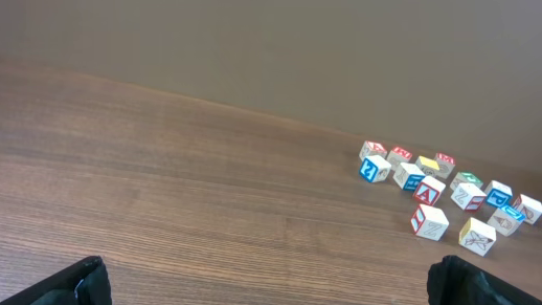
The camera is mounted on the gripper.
[request] depth from camera for pixel [482, 264]
[centimeters]
[reply] Roughly 40cm from the viewpoint.
[request] Could you work out the distance between pixel [106, 156] and pixel [498, 20]? [centimeters]
[reply] 64cm
[request] What's the depth to pixel [331, 237]? [centimeters]
[reply] I'd say 38cm.
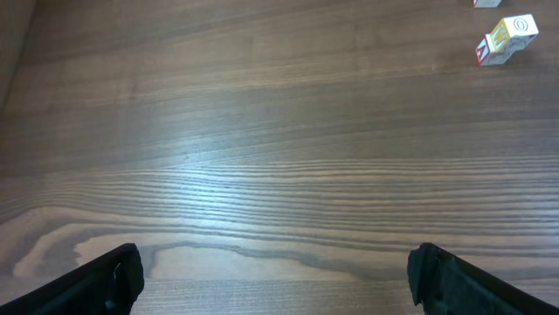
[request] depth from camera for pixel [171, 91]
[centimeters]
[reply] Roughly 46cm from the viewpoint.
[request] Could you work out the distance between pixel [171, 91] and pixel [355, 174]? [centimeters]
[reply] 32cm
[request] What's the depth to pixel [187, 145]? [centimeters]
[reply] I'd say 43cm.
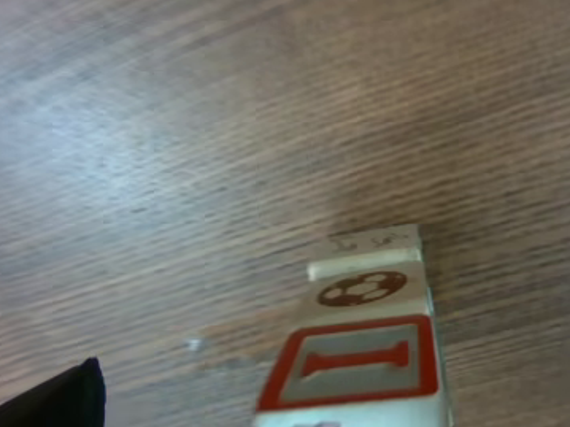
[request] depth from camera for pixel [442, 296]
[centimeters]
[reply] Roughly 16cm from the viewpoint.
[request] Could you work out the distance between pixel [288, 237] and pixel [442, 296]? [centimeters]
[reply] 5cm
[request] What's the depth to pixel [210, 140]? [centimeters]
[reply] I'd say 17cm.
